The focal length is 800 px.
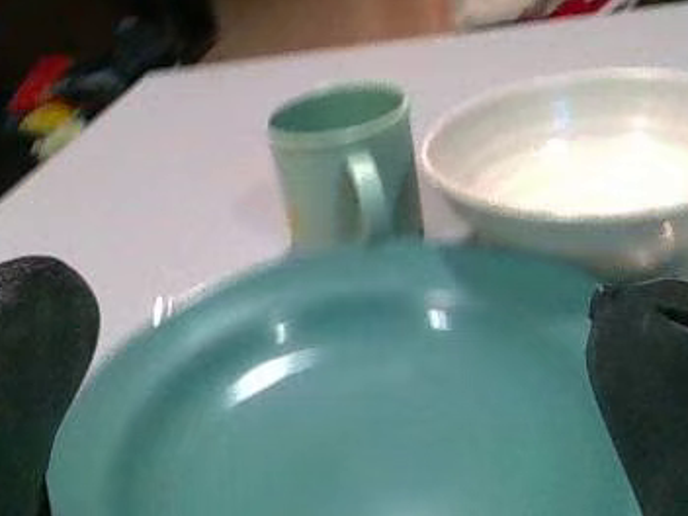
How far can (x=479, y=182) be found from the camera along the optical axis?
1.359ft

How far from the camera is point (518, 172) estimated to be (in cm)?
42.5

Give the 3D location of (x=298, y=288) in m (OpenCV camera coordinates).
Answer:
(-0.021, 0.014, 0.364)

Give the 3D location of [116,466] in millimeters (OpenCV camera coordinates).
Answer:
(-85, 78, 294)

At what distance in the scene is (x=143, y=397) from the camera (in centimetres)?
32.2

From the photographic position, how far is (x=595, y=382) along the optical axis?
102 mm

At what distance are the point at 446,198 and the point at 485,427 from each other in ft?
0.330

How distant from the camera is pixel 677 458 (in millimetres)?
85

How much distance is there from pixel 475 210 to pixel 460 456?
0.103 metres

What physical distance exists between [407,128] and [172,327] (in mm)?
151

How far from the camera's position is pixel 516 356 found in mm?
326

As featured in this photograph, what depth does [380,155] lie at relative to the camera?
1.263 ft

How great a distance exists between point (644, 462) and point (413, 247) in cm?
28.1

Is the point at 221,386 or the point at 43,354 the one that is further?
the point at 221,386

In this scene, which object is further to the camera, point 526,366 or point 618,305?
point 526,366

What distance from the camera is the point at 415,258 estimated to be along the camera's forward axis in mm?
367

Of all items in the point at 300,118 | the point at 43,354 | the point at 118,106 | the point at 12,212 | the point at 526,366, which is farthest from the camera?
the point at 118,106

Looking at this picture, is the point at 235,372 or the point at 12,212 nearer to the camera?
the point at 235,372

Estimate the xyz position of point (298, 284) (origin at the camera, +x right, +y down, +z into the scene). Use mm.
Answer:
(-22, 12, 365)

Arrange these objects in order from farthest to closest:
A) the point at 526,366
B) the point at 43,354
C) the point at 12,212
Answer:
the point at 12,212 > the point at 526,366 > the point at 43,354

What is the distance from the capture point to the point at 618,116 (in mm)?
430

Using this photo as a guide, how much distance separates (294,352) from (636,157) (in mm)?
207

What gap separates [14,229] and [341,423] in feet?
1.138
